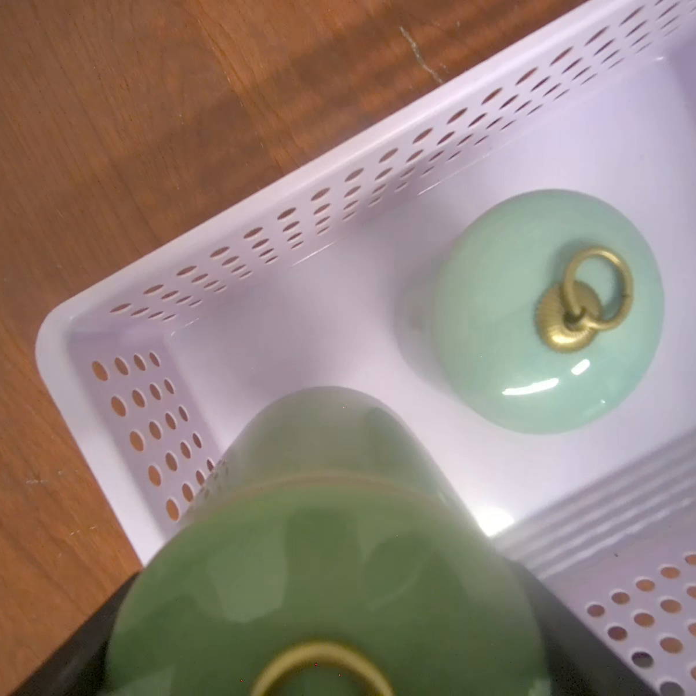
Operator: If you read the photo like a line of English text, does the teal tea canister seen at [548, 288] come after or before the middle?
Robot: After.
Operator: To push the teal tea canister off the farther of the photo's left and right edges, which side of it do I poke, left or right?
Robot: Right.
